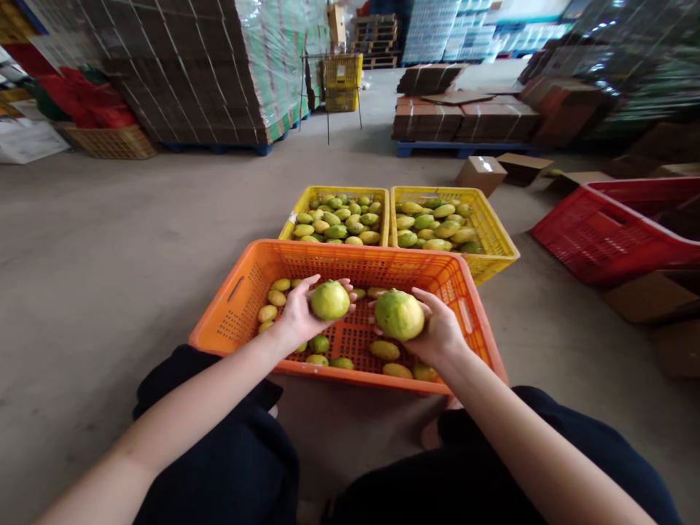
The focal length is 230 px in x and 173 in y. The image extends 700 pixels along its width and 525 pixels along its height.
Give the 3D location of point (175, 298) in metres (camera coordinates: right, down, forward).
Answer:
(-0.688, 0.190, 0.833)

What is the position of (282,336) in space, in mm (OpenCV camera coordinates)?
(-87, 126, 290)

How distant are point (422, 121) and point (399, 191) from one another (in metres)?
1.052

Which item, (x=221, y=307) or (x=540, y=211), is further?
(x=540, y=211)

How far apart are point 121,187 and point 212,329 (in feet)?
6.031

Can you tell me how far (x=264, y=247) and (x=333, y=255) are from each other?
8.33 inches

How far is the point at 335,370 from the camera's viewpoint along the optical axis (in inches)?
16.87

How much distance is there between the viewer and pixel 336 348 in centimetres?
73.8

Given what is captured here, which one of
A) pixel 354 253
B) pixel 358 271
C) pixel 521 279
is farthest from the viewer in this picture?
pixel 521 279

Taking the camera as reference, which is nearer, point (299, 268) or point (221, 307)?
point (221, 307)

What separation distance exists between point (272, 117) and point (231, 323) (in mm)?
1927

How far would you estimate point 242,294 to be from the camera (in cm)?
62.2

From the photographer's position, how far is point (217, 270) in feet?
3.047

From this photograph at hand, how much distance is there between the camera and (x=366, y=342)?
76.1cm

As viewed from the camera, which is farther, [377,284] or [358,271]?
[377,284]

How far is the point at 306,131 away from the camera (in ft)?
7.083

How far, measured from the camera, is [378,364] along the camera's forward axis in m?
0.718

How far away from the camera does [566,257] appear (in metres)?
1.175

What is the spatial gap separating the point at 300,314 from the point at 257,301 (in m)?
0.495

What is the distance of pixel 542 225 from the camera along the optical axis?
4.027 ft

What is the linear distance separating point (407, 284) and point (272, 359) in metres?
0.645

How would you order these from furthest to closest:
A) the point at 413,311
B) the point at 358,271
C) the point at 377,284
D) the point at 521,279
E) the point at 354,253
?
1. the point at 521,279
2. the point at 377,284
3. the point at 358,271
4. the point at 354,253
5. the point at 413,311

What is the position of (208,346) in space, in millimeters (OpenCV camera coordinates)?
(-316, 250, 486)
